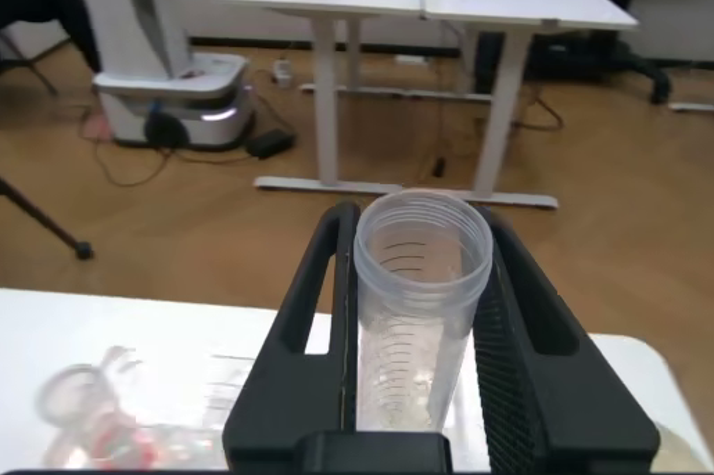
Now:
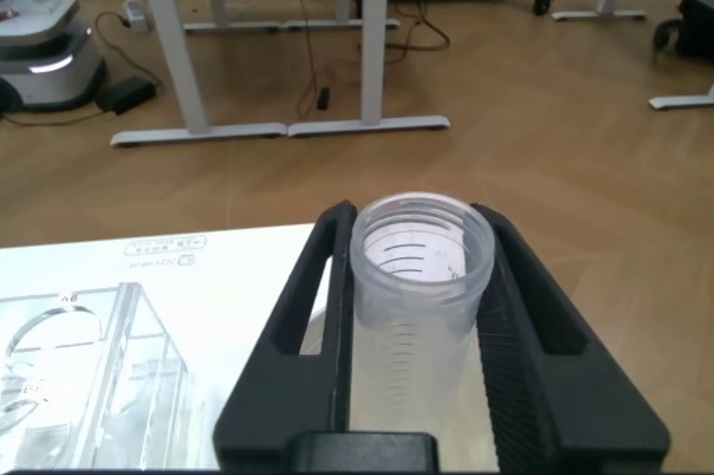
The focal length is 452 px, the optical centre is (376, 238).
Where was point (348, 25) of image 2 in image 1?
[466, 99]
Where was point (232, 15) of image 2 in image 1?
[362, 80]
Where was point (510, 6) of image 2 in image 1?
[626, 92]
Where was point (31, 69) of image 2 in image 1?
[202, 117]
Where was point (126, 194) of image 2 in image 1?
[264, 232]
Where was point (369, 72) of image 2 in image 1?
[490, 152]
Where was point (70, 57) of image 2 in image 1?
[233, 109]
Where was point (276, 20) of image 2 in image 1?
[400, 87]
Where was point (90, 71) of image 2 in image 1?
[243, 120]
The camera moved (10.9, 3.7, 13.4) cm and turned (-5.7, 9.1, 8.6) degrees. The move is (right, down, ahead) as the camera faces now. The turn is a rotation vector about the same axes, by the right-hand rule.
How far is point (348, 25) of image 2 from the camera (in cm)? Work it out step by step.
Match in image 1: (466, 99)
Lens distortion: small
Corrected for the turn = (466, 99) rotated by (5.7, -9.1, -8.6) degrees = (370, 44)
Shift in x = 370 − 348 = 22 px
Pixels from centre = 370 − 376 = -6 px
Depth = (focal length × move right − pixels from centre × move ahead) / shift = (452 × 10.9 − (-6) × 13.4) / 22 = (4926.8 − (-80.4)) / 22 = 5007.2 / 22 = 227.6 cm
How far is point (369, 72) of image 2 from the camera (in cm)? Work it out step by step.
Match in image 1: (490, 152)
Lens distortion: small
Corrected for the turn = (490, 152) rotated by (5.7, -9.1, -8.6) degrees = (401, 96)
Shift in x = 401 − 369 = 32 px
Pixels from centre = 401 − 376 = 25 px
Depth = (focal length × move right − pixels from centre × move ahead) / shift = (452 × 10.9 − 25 × 13.4) / 32 = (4926.8 − 335) / 32 = 4591.8 / 32 = 143.5 cm
